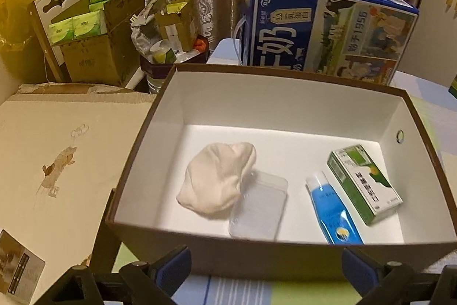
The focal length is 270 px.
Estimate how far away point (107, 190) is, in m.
0.65
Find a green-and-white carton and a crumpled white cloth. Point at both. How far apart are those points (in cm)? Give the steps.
Green-and-white carton: at (364, 185), depth: about 35.5 cm
Crumpled white cloth: at (219, 179), depth: about 32.2 cm
Difference across the image: about 18.8 cm
Depth difference = 35.5 - 32.2 = 3.3 cm
Total distance = sqrt(difference across the image^2 + depth difference^2) = sqrt(18.8^2 + 3.3^2) = 19.1 cm
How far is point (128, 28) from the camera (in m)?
0.90
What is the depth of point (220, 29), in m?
1.47
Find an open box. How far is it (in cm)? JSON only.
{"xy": [440, 185], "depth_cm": 27.0}
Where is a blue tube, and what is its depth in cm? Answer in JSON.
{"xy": [330, 207], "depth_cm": 34.3}
